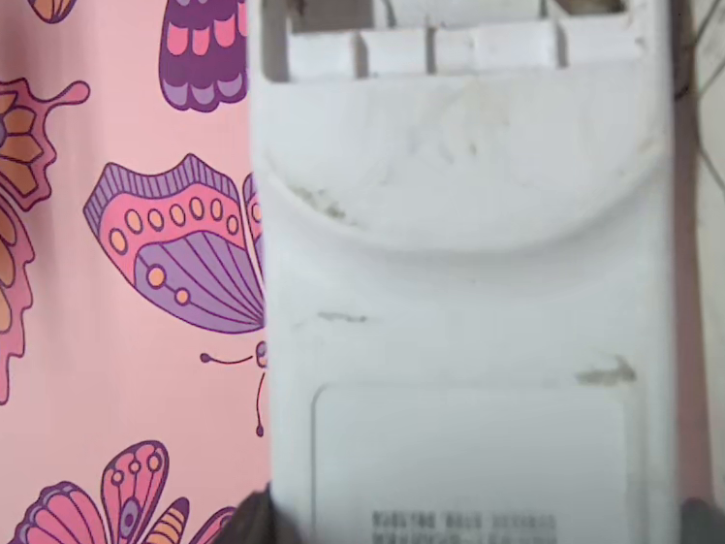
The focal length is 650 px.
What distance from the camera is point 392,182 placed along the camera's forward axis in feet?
0.282

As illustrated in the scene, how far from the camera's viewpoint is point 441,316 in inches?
3.45

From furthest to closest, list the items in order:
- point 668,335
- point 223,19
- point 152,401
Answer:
point 152,401 > point 223,19 > point 668,335

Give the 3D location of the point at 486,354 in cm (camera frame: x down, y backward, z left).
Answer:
(1.0, -8.6, -1.6)

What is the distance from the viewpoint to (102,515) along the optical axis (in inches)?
20.69

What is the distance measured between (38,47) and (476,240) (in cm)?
48.4

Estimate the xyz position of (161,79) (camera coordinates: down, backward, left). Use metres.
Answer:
(-0.132, -0.486, 0.141)

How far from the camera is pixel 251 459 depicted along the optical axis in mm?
524

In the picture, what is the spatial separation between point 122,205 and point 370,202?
0.444 meters

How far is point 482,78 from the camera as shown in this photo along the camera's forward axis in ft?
0.267

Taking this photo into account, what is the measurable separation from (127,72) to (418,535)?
46.1 cm

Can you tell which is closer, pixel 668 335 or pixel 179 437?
pixel 668 335

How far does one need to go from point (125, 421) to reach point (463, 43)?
1.590 feet

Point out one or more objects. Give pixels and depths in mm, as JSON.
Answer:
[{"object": "white plastic remote control", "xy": [465, 252], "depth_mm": 85}]

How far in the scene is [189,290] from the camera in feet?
1.662

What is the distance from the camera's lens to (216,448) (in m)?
0.522

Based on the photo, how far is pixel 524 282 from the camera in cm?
8.4

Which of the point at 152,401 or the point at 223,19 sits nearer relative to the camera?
the point at 223,19
